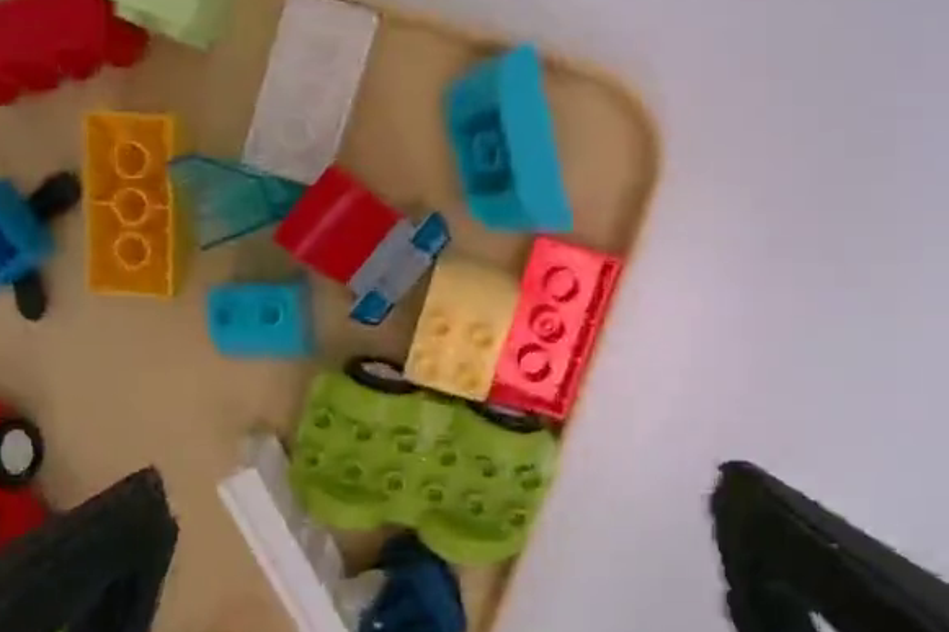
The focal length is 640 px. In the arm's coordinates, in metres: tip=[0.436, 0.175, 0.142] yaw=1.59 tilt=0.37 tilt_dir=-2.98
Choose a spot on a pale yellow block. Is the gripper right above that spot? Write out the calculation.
Pale yellow block: pixel (463, 330)
Spot straight below the gripper: (462, 326)
Offset right in the picture: about 0.000 m
Offset up in the picture: about -0.002 m
Picture right, in the arm's axes = (cos(yaw), sin(yaw)) = (cos(1.59), sin(1.59)) = (-0.019, 1.000)
Picture up, in the arm's axes = (-sin(yaw), cos(yaw)) = (-1.000, -0.019)
Move = offset right * picture right + offset up * picture up = 0.000 * (-0.019, 1.000) + (-0.002) * (-1.000, -0.019) = (0.002, 0.000) m
Target = tip + move = (0.436, 0.175) + (0.002, 0.000) = (0.438, 0.175) m
Length of the move = sqrt(0.002^2 + 0.000^2) = 0.002 m
Lined up (within 0.02 m)? 0.002 < 0.02, so yes
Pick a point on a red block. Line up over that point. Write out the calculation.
Red block: pixel (556, 327)
Spot straight below the gripper: (462, 326)
Offset right in the picture: about 0.035 m
Offset up in the picture: about -0.002 m
Picture right, in the arm's axes = (cos(yaw), sin(yaw)) = (cos(1.59), sin(1.59)) = (-0.019, 1.000)
Picture up, in the arm's axes = (-sin(yaw), cos(yaw)) = (-1.000, -0.019)
Move = offset right * picture right + offset up * picture up = 0.035 * (-0.019, 1.000) + (-0.002) * (-1.000, -0.019) = (0.001, 0.035) m
Target = tip + move = (0.436, 0.175) + (0.001, 0.035) = (0.437, 0.210) m
Length of the move = sqrt(0.001^2 + 0.035^2) = 0.035 m
Lined up before moving (within 0.02 m)? 0.035 >= 0.02, so no
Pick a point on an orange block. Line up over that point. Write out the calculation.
Orange block: pixel (129, 206)
Spot straight below the gripper: (462, 326)
Offset right in the picture: about -0.121 m
Offset up in the picture: about 0.044 m
Picture right, in the arm's axes = (cos(yaw), sin(yaw)) = (cos(1.59), sin(1.59)) = (-0.019, 1.000)
Picture up, in the arm's axes = (-sin(yaw), cos(yaw)) = (-1.000, -0.019)
Move = offset right * picture right + offset up * picture up = -0.121 * (-0.019, 1.000) + 0.044 * (-1.000, -0.019) = (-0.042, -0.122) m
Target = tip + move = (0.436, 0.175) + (-0.042, -0.122) = (0.394, 0.053) m
Length of the move = sqrt((-0.042)^2 + (-0.122)^2) = 0.129 m
Lined up before moving (within 0.02 m)? 0.129 >= 0.02, so no
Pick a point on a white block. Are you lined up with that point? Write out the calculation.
White block: pixel (309, 85)
Spot straight below the gripper: (462, 326)
Offset right in the picture: about -0.055 m
Offset up in the picture: about 0.088 m
Picture right, in the arm's axes = (cos(yaw), sin(yaw)) = (cos(1.59), sin(1.59)) = (-0.019, 1.000)
Picture up, in the arm's axes = (-sin(yaw), cos(yaw)) = (-1.000, -0.019)
Move = offset right * picture right + offset up * picture up = -0.055 * (-0.019, 1.000) + 0.088 * (-1.000, -0.019) = (-0.087, -0.057) m
Target = tip + move = (0.436, 0.175) + (-0.087, -0.057) = (0.349, 0.118) m
Length of the move = sqrt((-0.087)^2 + (-0.057)^2) = 0.104 m
Lined up (within 0.02 m)? 0.104 >= 0.02, so no
